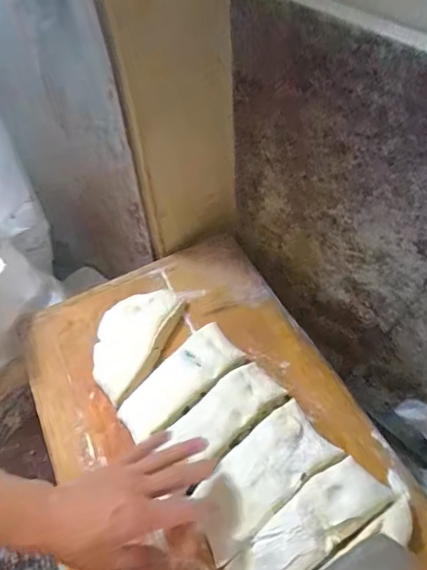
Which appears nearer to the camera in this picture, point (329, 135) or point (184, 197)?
point (329, 135)

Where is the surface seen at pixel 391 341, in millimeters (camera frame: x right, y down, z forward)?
(263, 84, 687)

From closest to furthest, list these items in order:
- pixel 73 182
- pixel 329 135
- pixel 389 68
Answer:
pixel 389 68, pixel 329 135, pixel 73 182

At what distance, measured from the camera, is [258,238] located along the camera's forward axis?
777 mm

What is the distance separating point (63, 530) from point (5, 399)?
1.202 feet

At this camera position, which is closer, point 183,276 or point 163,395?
point 163,395

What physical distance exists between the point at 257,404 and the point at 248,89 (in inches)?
15.69

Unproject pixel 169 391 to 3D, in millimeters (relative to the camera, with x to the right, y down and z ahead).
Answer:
(-60, 143, 622)

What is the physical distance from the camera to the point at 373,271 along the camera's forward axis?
616 millimetres

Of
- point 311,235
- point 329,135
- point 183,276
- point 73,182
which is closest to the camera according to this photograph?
point 329,135

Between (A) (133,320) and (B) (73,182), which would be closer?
(A) (133,320)

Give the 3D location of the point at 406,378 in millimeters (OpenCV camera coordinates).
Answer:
(302, 146, 730)

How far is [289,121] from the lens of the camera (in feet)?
1.798

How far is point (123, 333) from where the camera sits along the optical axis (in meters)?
0.685

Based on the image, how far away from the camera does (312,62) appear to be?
1.549 feet

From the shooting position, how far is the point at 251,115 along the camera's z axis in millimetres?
601

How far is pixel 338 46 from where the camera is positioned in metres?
0.433

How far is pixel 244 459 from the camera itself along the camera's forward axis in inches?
22.10

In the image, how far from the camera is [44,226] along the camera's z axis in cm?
90.0

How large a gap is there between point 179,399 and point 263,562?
209mm

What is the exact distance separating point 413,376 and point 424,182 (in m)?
0.354

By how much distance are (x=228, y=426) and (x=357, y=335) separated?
0.294 m

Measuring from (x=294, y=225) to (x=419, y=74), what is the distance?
0.299 m
